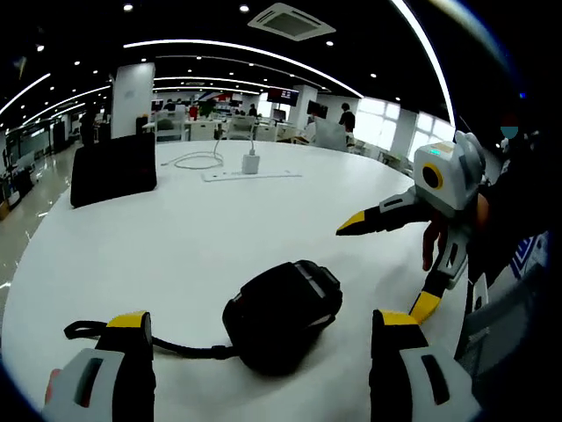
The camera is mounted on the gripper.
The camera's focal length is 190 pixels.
<question>Camera-to-spot at (x=160, y=191) range? [mm]</question>
<answer>Estimated at 349 mm.</answer>
<question>From the camera's point of view, which is nearer: the spot at (x=378, y=149) or the spot at (x=335, y=203)?</question>
<answer>The spot at (x=335, y=203) is the nearer one.</answer>
<question>how far away is the spot at (x=142, y=206) from the camera in this shot
[mm]</question>
<answer>It's about 293 mm away.</answer>
<question>State how much farther from the camera the spot at (x=316, y=170) is than the spot at (x=154, y=313). [mm]</question>
<answer>511 mm farther.</answer>
<question>Guess how far the spot at (x=358, y=114) is from the lens. [mm]</question>
<answer>It's roughly 5143 mm from the lens.</answer>
